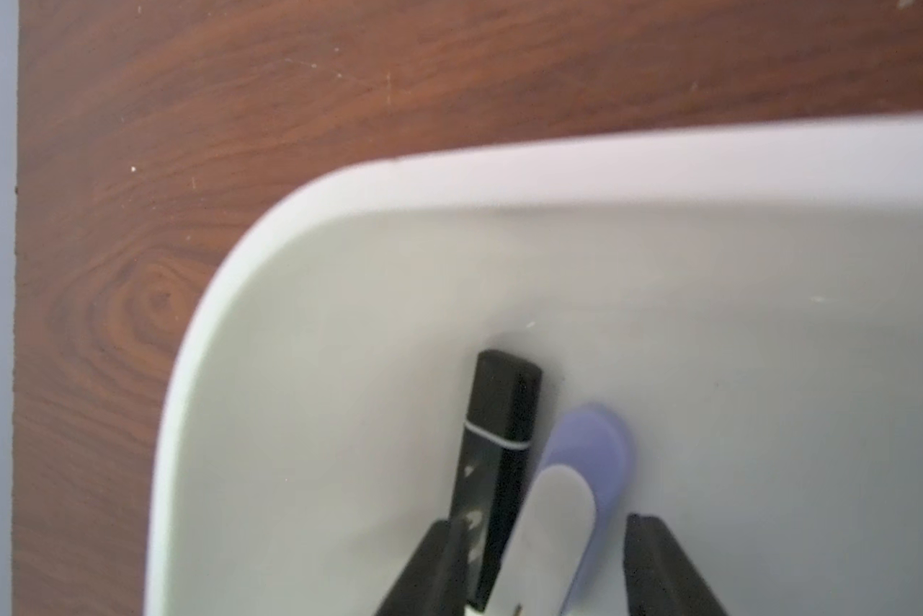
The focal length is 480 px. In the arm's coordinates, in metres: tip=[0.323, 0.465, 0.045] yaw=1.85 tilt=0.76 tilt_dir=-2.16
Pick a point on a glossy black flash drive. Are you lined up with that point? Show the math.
Glossy black flash drive: at (500, 418)
Spot straight below the gripper: (576, 525)
Gap right in the picture ≈ -0.018 m
Gap up in the picture ≈ 0.021 m
Picture right, in the arm's axes = (cos(yaw), sin(yaw)) = (cos(1.85), sin(1.85)) = (-0.276, 0.961)
Picture up, in the arm's axes = (-sin(yaw), cos(yaw)) = (-0.961, -0.276)
Move = gap right × picture right + gap up × picture up = -0.018 × (-0.276, 0.961) + 0.021 × (-0.961, -0.276) = (-0.015, -0.023) m
Goal = tip + move = (0.323, 0.465) + (-0.015, -0.023) = (0.308, 0.442) m
Distance to move = √((-0.015)² + (-0.023)²) = 0.027 m
Lined up (within 0.02 m)? 0.027 ≥ 0.02, so no
